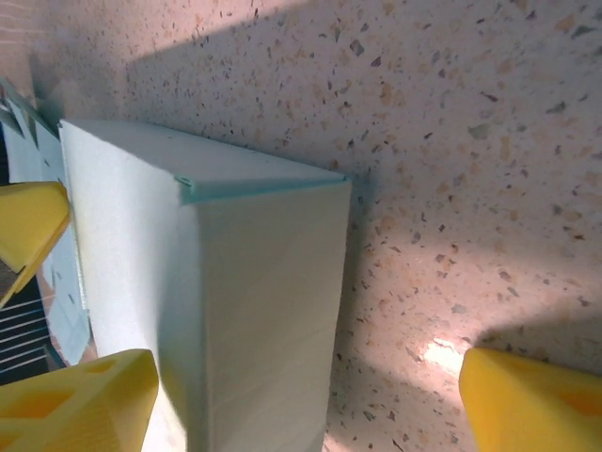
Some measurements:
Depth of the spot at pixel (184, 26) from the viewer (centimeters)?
The camera is 15.2 cm from the spot at pixel (184, 26).
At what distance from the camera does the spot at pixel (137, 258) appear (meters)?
0.097 m.
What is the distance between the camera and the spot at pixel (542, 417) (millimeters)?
Its depth is about 63 mm.
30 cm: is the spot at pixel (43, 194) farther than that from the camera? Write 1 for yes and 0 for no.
0
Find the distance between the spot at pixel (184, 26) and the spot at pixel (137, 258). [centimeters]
roughly 10.7 cm
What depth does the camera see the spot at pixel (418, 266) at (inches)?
Roughly 3.9 in.
